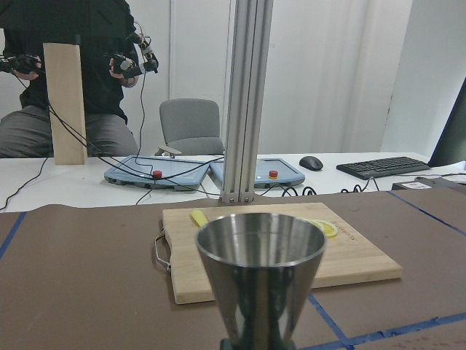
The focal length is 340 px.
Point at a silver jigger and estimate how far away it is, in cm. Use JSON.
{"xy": [261, 257], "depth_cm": 15.3}
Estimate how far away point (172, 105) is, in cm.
203.5
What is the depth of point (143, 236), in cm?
55.6
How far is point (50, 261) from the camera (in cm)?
47.5
